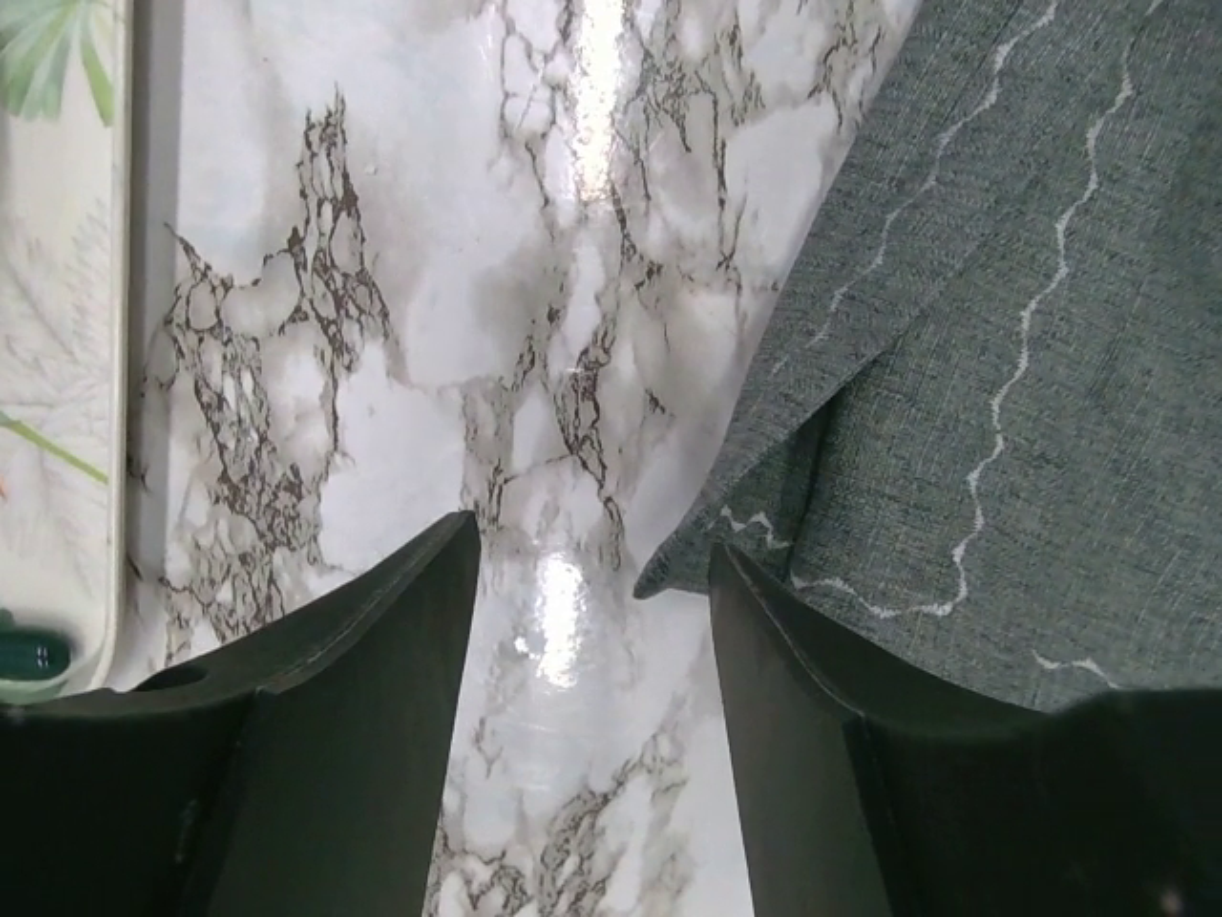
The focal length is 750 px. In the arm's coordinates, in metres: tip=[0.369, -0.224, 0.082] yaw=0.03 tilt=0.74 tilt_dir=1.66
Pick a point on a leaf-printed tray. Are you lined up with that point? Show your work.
Leaf-printed tray: pixel (65, 56)
Going straight down, the gripper lands at: (606, 505)
Offset right in the picture ≈ -0.133 m
Offset up in the picture ≈ 0.117 m
Picture right, in the arm's axes = (cos(yaw), sin(yaw)) = (cos(0.03), sin(0.03)) = (1.000, 0.030)
Picture up, in the arm's axes = (-sin(yaw), cos(yaw)) = (-0.030, 1.000)
Move = offset right × picture right + offset up × picture up = -0.133 × (1.000, 0.030) + 0.117 × (-0.030, 1.000) = (-0.137, 0.113) m
Target = tip + move = (0.369, -0.224) + (-0.137, 0.113) = (0.232, -0.111) m
Distance to move = √((-0.137)² + 0.113²) = 0.178 m
Lined up (within 0.02 m)? 0.178 ≥ 0.02, so no
